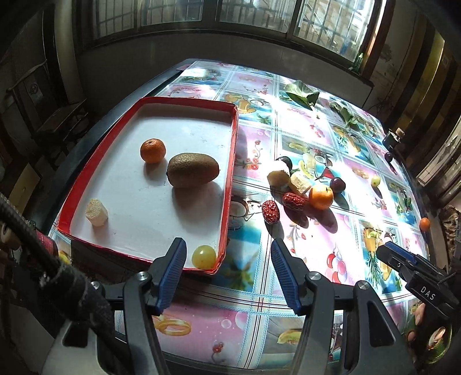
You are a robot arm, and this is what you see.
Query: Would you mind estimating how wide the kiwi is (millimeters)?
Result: Around 38 mm
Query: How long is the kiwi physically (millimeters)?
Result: Around 60 mm
